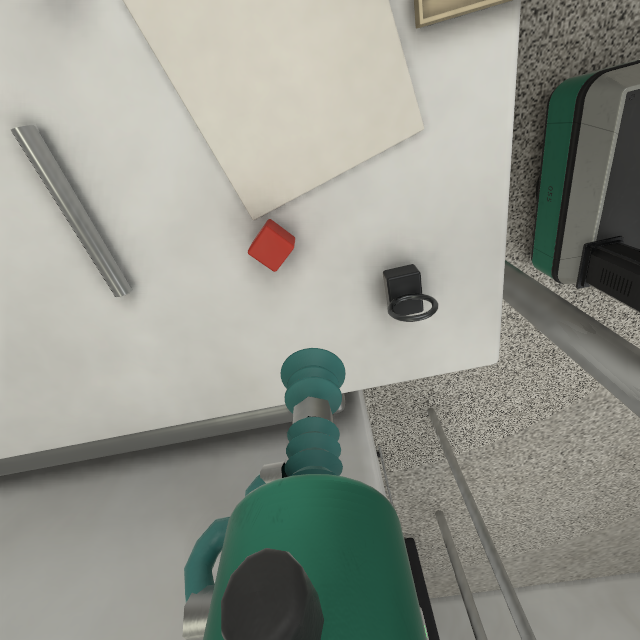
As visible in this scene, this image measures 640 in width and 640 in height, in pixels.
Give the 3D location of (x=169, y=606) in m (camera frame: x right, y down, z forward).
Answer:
(-0.215, 0.409, 0.458)

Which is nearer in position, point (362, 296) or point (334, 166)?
point (334, 166)

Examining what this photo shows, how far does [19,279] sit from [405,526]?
2410mm

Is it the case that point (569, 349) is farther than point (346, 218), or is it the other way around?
point (569, 349)

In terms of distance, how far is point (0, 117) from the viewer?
276 mm

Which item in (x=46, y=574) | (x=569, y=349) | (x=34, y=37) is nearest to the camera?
(x=34, y=37)

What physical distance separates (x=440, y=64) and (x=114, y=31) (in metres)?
0.260

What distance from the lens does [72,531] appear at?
0.597 metres

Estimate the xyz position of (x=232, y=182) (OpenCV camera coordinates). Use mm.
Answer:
(-83, -130, 304)

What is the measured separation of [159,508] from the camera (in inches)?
23.46

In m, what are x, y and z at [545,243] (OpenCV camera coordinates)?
(0.726, -0.246, 1.032)

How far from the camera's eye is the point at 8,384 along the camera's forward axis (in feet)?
1.393

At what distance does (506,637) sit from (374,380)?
10.810 feet

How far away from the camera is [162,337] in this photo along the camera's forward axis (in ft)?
1.290

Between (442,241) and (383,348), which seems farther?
(383,348)

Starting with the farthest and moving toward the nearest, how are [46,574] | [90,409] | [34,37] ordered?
[46,574], [90,409], [34,37]

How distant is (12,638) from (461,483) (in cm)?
125.5

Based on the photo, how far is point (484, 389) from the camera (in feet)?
4.934

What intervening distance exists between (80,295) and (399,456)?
5.655 ft

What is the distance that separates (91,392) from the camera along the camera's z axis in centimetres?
43.5

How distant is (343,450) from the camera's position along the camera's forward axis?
2.000ft

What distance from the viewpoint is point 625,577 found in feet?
8.275

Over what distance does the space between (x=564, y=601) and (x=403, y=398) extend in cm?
254.5
